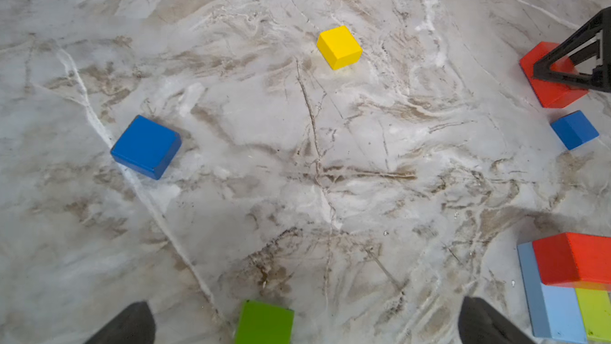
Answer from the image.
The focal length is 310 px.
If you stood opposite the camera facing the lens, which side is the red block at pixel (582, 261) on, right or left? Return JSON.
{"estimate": "left"}

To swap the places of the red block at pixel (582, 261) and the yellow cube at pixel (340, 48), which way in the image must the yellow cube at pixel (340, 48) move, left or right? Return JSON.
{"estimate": "right"}

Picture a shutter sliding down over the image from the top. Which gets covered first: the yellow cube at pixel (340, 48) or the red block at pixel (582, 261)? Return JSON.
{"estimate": "the yellow cube"}

